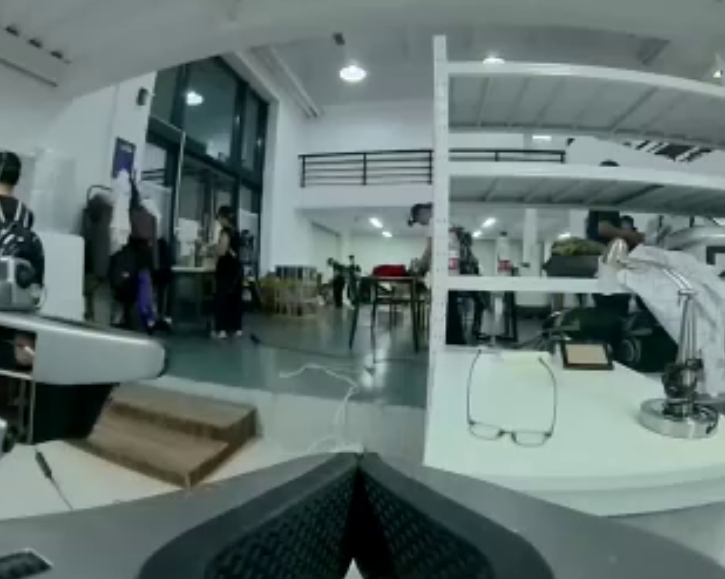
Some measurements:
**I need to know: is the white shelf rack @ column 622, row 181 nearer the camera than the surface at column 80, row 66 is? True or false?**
true

